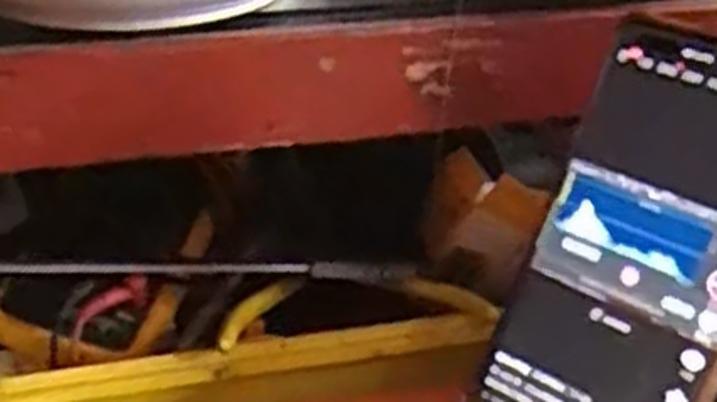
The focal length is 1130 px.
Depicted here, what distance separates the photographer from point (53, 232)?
599 millimetres

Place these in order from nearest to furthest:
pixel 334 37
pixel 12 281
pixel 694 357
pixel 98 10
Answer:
pixel 694 357
pixel 98 10
pixel 334 37
pixel 12 281

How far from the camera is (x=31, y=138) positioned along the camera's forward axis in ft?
1.40

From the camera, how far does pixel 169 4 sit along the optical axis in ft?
1.32

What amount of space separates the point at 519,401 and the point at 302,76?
0.15 meters

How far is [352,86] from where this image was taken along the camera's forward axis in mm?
453

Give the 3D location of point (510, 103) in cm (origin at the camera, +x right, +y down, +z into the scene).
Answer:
(6.4, -4.1, 47.5)

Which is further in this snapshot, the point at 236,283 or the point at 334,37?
the point at 236,283

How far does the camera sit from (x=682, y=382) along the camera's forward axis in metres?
0.36

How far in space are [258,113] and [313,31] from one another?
0.04 m

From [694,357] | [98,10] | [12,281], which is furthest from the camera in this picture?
[12,281]

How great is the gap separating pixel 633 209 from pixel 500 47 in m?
0.11

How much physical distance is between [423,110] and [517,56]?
0.04 m

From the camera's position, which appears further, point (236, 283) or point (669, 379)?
point (236, 283)

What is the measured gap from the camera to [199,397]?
0.53 meters

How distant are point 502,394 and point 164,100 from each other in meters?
0.17

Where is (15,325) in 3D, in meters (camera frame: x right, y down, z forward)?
(-0.168, 0.061, 0.552)

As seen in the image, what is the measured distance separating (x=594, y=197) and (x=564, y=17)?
114 mm

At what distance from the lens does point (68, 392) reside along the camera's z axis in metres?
0.50

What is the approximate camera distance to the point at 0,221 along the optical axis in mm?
587

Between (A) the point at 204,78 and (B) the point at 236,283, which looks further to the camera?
(B) the point at 236,283

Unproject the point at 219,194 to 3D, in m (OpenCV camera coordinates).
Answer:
(-0.075, -0.004, 0.610)

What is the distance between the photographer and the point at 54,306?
1.785ft
